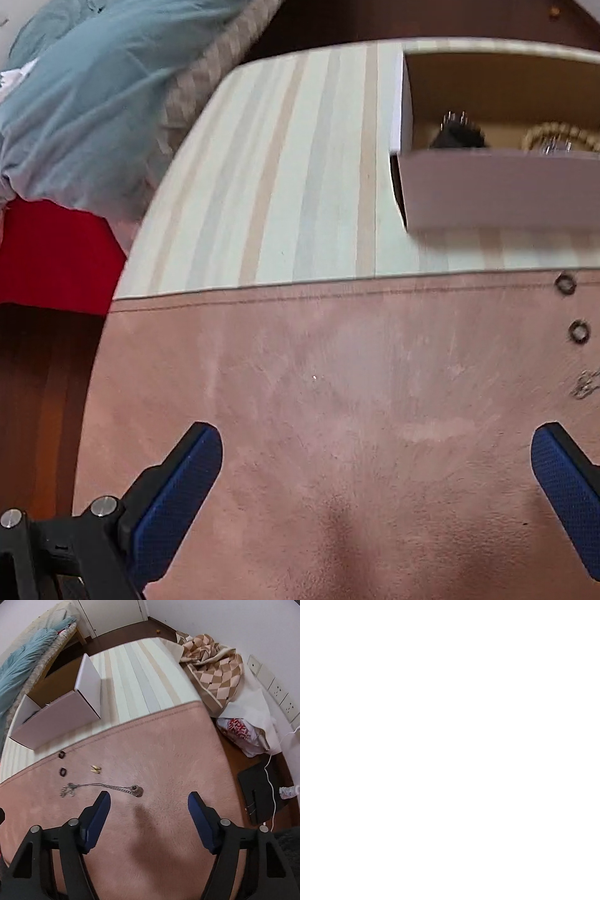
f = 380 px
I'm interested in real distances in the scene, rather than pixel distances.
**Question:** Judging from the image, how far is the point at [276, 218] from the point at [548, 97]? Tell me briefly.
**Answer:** Roughly 0.233 m.

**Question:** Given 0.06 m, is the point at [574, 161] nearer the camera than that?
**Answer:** nope

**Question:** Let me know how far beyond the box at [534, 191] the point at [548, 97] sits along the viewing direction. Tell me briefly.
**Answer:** Around 0.043 m deeper.

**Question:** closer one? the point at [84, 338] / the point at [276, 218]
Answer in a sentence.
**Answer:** The point at [276, 218] is closest.

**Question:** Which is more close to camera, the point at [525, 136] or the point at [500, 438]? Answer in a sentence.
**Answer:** The nearer one is the point at [500, 438].

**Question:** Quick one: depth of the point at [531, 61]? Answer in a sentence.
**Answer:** I'd say 0.198 m.

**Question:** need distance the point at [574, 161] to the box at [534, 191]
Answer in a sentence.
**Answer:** That's roughly 0.031 m.

